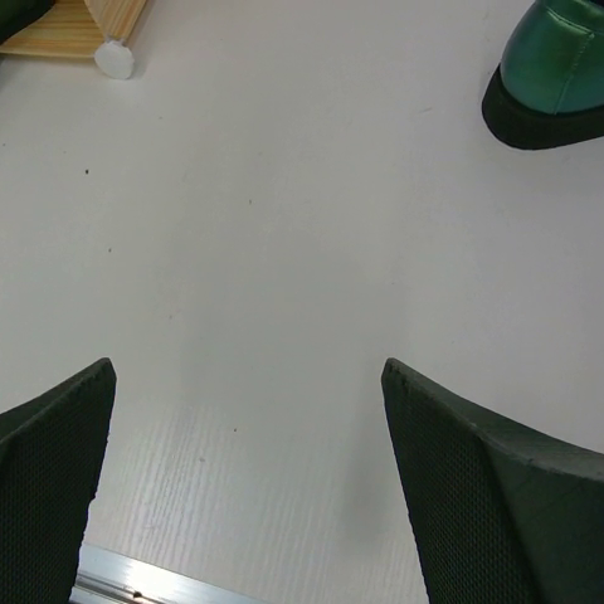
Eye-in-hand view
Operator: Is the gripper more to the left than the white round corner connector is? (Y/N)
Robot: N
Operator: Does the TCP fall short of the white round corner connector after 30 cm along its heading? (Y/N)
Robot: Y
